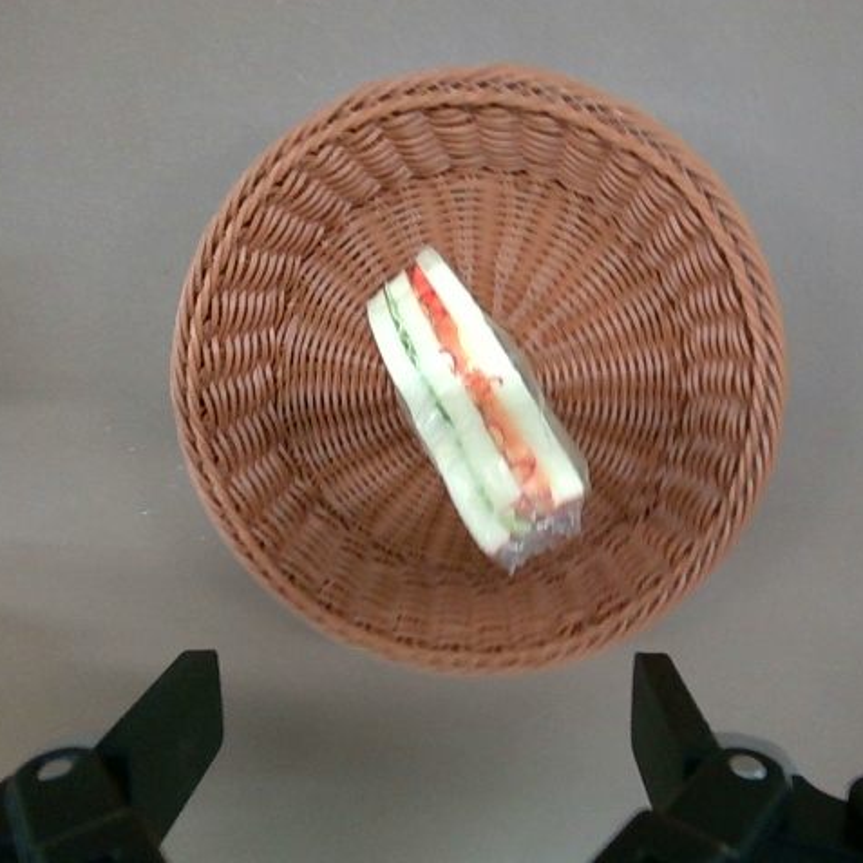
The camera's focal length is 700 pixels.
Is a finger opening of 600 mm too small for the round reddish-brown wicker basket located at (263, 357)?
No
Which direction, right or left, would a robot push the round reddish-brown wicker basket located at (263, 357) to get it to the sandwich located at (476, 422)?
Right
